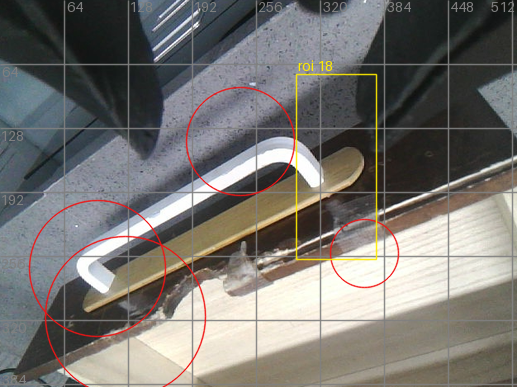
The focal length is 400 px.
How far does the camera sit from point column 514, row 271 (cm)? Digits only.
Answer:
28.4
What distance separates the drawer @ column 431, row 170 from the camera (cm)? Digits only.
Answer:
16.1
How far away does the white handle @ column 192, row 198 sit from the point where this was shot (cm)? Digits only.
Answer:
20.5
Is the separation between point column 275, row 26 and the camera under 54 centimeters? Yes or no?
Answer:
yes
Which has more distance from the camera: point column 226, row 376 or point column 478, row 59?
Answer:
point column 226, row 376
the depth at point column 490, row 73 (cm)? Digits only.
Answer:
7.3
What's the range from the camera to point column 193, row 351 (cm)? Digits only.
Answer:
35.9
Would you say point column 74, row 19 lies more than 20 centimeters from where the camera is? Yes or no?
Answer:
no
